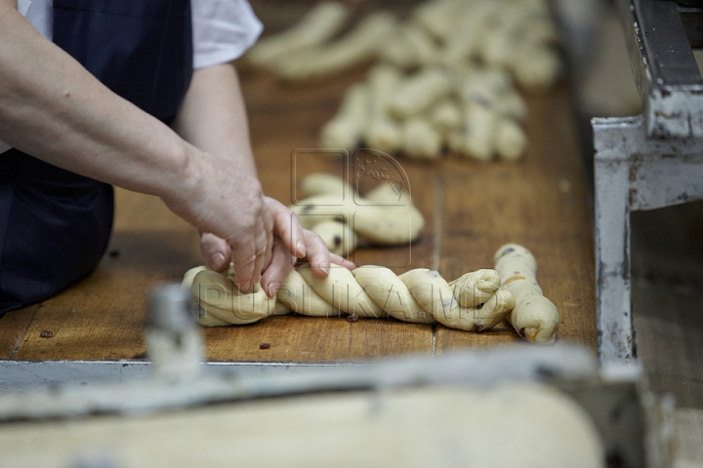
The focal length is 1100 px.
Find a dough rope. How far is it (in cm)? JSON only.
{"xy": [358, 297], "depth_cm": 117.7}
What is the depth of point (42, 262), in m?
1.222
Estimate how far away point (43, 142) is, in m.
0.972
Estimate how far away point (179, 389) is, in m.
0.806
